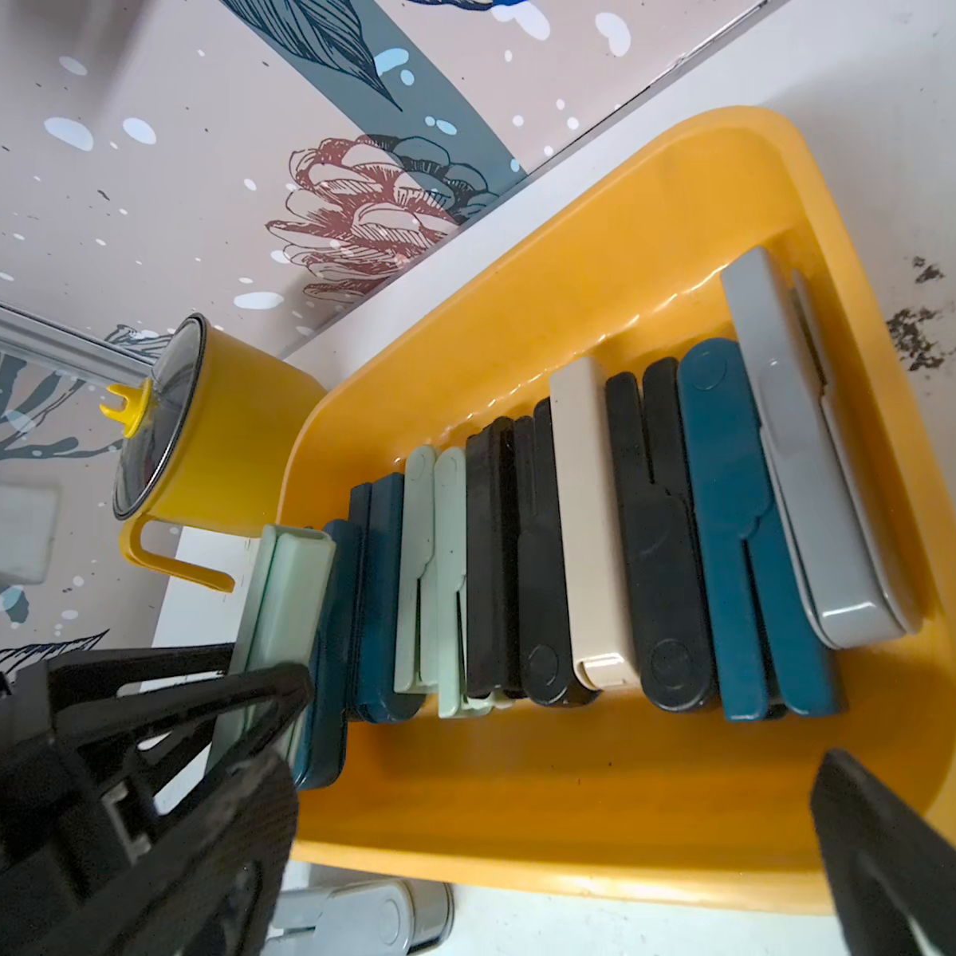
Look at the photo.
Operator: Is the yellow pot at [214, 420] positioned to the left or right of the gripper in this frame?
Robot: Left
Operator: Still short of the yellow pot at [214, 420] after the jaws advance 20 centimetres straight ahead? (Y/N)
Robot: Y
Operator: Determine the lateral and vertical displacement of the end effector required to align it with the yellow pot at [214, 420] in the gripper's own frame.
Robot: 26.5 centimetres left and 6.4 centimetres down
